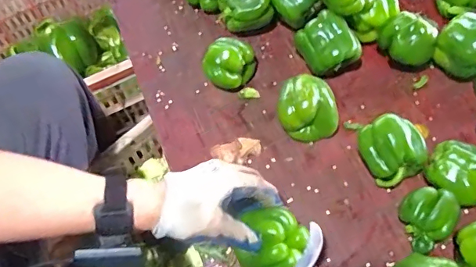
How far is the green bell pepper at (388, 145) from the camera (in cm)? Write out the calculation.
Edge pixels: (378, 116), (413, 176)
Physical span ≈ 8.5 cm
Span in the image = √((413 − 378)² + (176 − 116)²) = 69 px
Focal length ≈ 440 px
Distance from the camera = focal length × physical span / span in the image = 440 × 8.5 / 69 = 54.2 cm
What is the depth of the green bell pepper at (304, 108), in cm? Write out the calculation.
Edge pixels: (306, 73), (306, 142)
Physical span ≈ 9.2 cm
Span in the image = 142 − 73 = 69 px
Distance from the camera = focal length × physical span / span in the image = 440 × 9.2 / 69 = 58.7 cm
